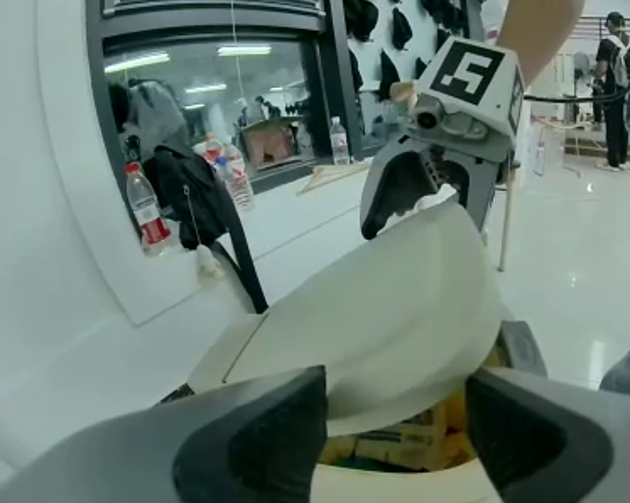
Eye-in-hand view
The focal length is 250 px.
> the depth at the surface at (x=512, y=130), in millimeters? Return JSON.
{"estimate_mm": 159}
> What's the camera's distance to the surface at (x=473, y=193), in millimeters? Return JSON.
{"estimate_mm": 176}
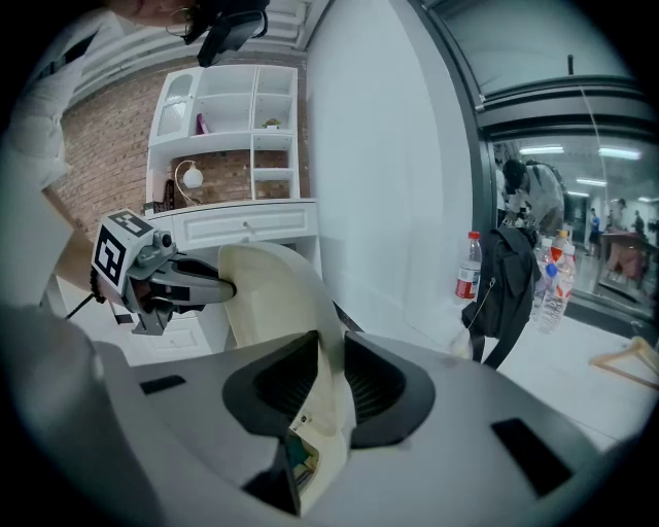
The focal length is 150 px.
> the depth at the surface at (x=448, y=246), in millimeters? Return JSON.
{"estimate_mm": 374}
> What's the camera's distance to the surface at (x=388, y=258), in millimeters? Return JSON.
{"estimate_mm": 561}
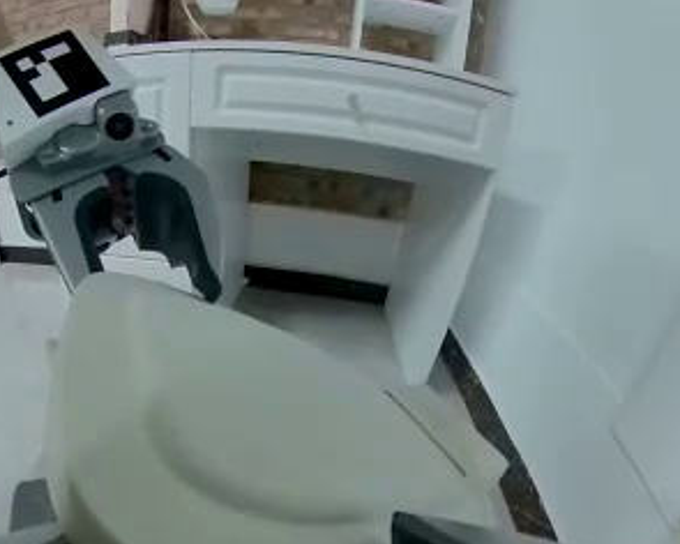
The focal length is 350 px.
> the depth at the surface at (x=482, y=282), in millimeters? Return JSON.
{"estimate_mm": 1057}
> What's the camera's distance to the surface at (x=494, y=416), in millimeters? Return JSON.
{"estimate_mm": 815}
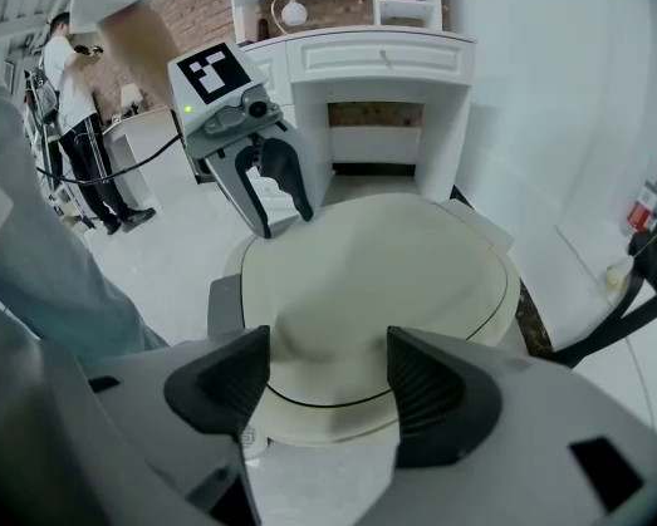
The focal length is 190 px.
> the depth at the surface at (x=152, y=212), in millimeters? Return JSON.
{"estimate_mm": 1247}
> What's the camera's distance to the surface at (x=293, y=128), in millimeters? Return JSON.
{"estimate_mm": 177}
